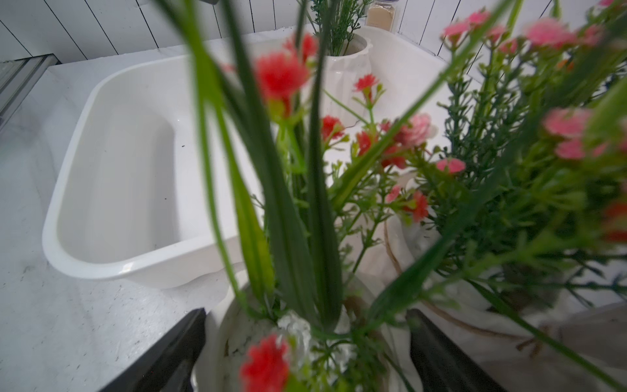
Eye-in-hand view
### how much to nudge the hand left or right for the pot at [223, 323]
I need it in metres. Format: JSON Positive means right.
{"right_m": -0.033}

